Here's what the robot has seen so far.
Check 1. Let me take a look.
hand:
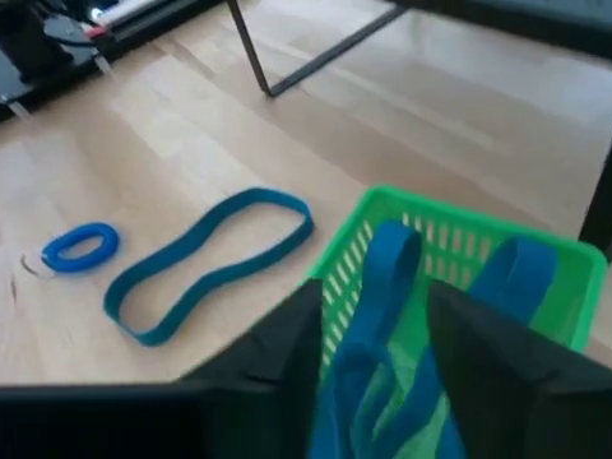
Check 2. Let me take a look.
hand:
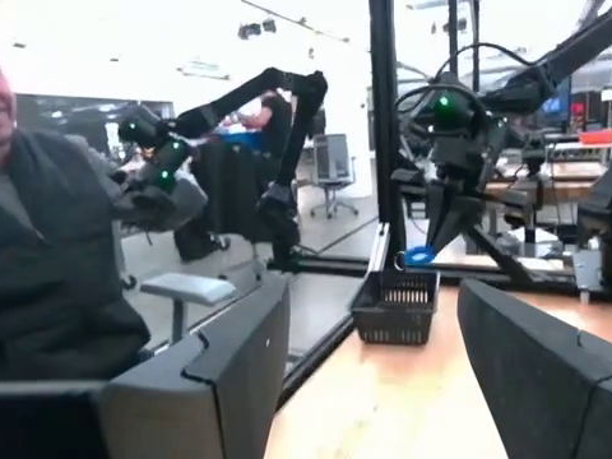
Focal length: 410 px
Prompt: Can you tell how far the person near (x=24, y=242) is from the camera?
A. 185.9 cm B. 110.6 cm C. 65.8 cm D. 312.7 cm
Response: C. 65.8 cm

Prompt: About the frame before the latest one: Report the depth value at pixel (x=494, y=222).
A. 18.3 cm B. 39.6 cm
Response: A. 18.3 cm

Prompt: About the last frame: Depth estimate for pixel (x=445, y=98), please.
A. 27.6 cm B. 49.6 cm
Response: B. 49.6 cm

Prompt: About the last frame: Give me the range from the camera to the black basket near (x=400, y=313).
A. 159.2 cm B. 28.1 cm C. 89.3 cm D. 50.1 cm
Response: D. 50.1 cm

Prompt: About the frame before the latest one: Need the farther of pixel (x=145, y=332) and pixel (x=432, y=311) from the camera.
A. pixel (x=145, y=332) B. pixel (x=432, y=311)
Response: A. pixel (x=145, y=332)

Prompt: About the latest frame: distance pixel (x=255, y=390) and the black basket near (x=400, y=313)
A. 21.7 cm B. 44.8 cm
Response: B. 44.8 cm

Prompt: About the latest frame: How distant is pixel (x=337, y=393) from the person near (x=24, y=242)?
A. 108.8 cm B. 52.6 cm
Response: B. 52.6 cm

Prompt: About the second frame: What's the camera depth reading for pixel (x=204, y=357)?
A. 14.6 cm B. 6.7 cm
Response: B. 6.7 cm

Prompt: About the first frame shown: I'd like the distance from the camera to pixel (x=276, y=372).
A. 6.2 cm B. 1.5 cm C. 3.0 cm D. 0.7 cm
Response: A. 6.2 cm

